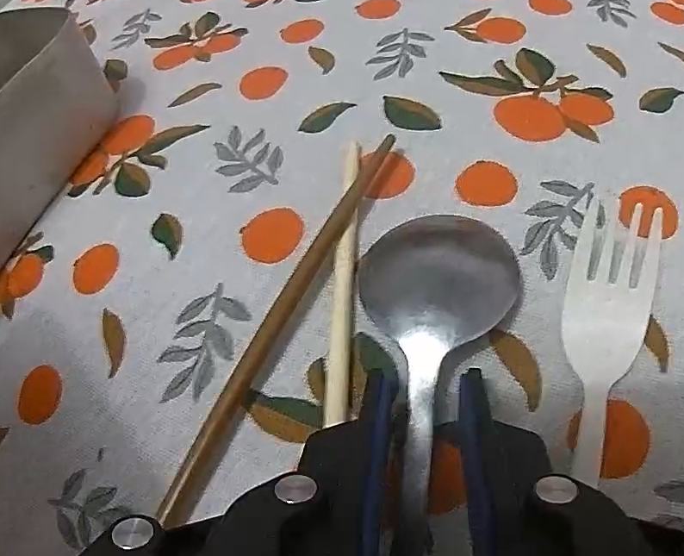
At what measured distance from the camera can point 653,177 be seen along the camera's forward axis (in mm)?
151

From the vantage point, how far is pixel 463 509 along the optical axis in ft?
0.37

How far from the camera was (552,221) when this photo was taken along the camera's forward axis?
150 mm

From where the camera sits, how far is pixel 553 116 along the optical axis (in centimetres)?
17.3

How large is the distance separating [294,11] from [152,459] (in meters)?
0.21

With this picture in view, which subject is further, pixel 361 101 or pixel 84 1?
pixel 84 1

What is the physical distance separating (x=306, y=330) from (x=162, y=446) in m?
0.05

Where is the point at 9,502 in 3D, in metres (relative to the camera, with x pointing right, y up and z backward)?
(-0.109, -0.071, -0.135)

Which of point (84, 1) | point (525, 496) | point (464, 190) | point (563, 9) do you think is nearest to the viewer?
point (525, 496)

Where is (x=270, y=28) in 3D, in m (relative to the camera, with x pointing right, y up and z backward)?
(-0.038, 0.120, -0.237)

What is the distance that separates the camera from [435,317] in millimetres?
136

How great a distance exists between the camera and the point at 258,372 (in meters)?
0.14

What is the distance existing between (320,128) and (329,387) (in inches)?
3.90

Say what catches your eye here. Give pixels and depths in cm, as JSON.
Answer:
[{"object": "dark brown chopstick", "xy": [282, 311], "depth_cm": 14.9}, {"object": "pale chopstick", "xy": [343, 297], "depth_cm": 14.8}, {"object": "white plastic fork", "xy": [608, 306], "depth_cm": 13.2}]

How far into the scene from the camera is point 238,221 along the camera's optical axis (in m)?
0.17

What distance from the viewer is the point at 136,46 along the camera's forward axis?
259 millimetres

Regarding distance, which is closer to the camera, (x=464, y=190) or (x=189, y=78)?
(x=464, y=190)

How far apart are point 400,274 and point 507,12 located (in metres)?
0.15
